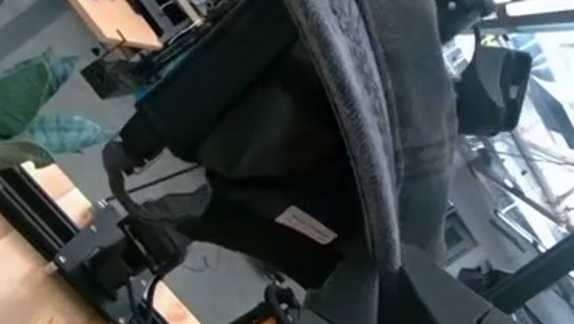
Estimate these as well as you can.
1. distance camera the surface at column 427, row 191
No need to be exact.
12 cm.
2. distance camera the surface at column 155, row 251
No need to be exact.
65 cm.
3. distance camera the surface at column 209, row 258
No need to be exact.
356 cm.
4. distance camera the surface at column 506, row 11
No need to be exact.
296 cm.
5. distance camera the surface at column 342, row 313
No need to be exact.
7 cm.
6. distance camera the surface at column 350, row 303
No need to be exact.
8 cm.
